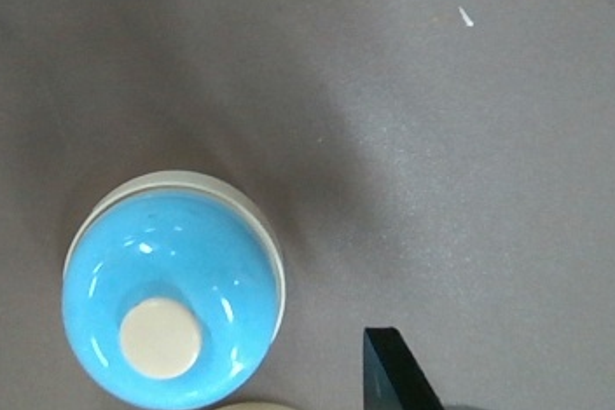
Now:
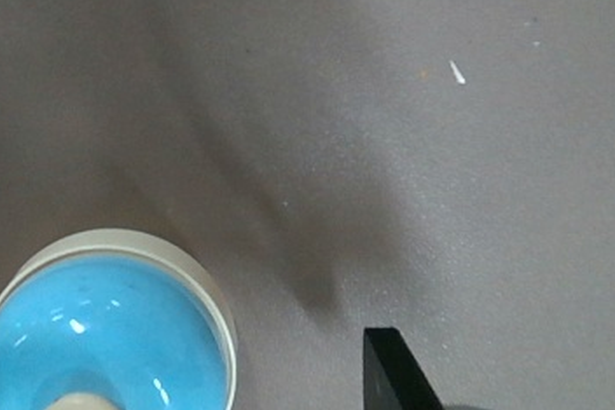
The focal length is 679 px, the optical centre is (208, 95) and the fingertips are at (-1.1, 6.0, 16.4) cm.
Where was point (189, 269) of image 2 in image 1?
[240, 200]
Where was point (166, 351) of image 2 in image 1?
[226, 265]
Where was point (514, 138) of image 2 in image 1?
[520, 72]
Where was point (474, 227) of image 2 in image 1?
[487, 153]
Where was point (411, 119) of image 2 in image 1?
[427, 60]
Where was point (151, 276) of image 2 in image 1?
[208, 206]
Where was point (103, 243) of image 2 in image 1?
[166, 181]
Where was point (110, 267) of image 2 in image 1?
[174, 200]
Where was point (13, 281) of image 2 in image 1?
[90, 217]
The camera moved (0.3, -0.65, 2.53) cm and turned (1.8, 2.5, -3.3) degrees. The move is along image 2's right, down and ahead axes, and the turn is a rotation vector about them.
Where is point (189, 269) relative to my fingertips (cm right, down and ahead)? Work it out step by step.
In image 1: (240, 200)
Lens distortion: small
With the camera's turn undone = (240, 200) rotated by (-1.8, -2.5, 3.3) degrees = (204, 223)
Parallax in y = 223 - 269 = -46 px
Pixels from centre = 223 - 95 = 128 px
Depth = (focal length * move down - pixels from centre * move ahead) / parallax = (679 * (-0.65) - 128 * 2.53) / (-46) = (-441.35 - 323.84) / (-46) = -765.19 / (-46) = 16.6 cm
Right of the camera = (x - centre x) * depth / focal length = (189 - 208) * 16.6 / 679 = -0.5 cm
Down from the camera = (y - centre y) * depth / focal length = (269 - 95) * 16.6 / 679 = 4.3 cm
From the fingertips = (right, down, depth) - fingertips = (-0.5, 4.3, 16.6) - (-1.1, 6.0, 16.4) = (0.6, -1.7, 0.2) cm
Between the fingers? maybe
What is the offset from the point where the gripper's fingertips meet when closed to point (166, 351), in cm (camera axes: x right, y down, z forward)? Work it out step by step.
In image 1: (226, 265)
Lens distortion: small
With the camera's turn undone = (226, 265) rotated by (-1.8, -2.5, 3.3) degrees = (186, 288)
Parallax in y = 288 - 351 = -63 px
Pixels from centre = 288 - 95 = 193 px
Depth = (focal length * move down - pixels from centre * move ahead) / parallax = (679 * (-0.65) - 193 * 2.53) / (-63) = (-441.35 - 488.29) / (-63) = -929.64 / (-63) = 14.8 cm
Right of the camera = (x - centre x) * depth / focal length = (166 - 208) * 14.8 / 679 = -0.9 cm
Down from the camera = (y - centre y) * depth / focal length = (351 - 95) * 14.8 / 679 = 5.6 cm
From the fingertips = (right, down, depth) - fingertips = (-0.9, 5.6, 14.8) - (-1.1, 6.0, 16.4) = (0.2, -0.4, -1.6) cm
Between the fingers? yes
